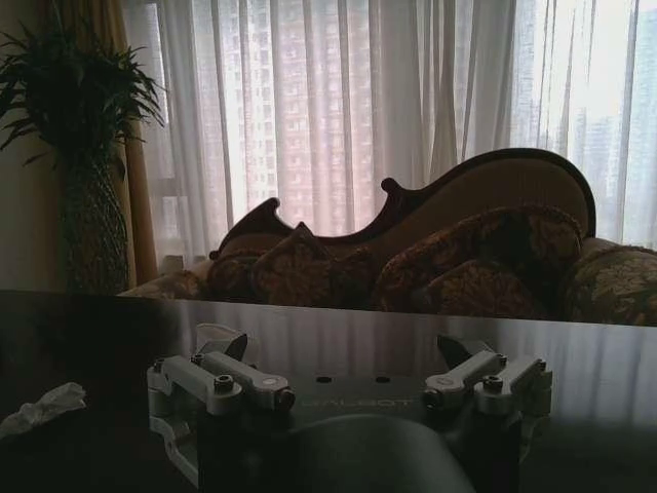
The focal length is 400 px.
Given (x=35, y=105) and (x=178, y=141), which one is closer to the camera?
(x=35, y=105)

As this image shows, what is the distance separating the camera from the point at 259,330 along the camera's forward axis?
51.9 centimetres

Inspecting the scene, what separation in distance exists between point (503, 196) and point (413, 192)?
363 mm

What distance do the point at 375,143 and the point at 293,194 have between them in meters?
0.579

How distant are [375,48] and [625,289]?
1751 millimetres

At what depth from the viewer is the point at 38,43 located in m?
1.778

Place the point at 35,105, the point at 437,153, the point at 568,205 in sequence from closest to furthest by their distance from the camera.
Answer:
the point at 568,205 < the point at 35,105 < the point at 437,153

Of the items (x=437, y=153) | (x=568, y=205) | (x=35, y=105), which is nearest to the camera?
(x=568, y=205)

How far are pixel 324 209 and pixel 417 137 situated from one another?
2.199 feet

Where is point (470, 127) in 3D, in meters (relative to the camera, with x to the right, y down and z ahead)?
(0.793, -0.660, 2.168)

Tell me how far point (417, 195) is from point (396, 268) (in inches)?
15.35

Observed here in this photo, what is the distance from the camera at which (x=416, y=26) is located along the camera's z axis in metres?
2.119

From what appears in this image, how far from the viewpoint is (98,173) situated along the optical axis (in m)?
1.963

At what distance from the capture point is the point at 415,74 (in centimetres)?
216.5

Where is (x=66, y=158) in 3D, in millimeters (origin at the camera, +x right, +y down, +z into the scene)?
(-1233, -432, 1891)

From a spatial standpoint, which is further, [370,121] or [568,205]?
[370,121]

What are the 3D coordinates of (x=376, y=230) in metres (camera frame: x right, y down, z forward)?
(0.228, -0.083, 1.779)

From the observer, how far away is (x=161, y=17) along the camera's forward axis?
8.133 ft

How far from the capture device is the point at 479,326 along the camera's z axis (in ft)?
1.662

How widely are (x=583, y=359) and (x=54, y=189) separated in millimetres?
3096

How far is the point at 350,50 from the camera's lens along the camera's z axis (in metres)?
2.226

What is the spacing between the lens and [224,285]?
1.655 meters
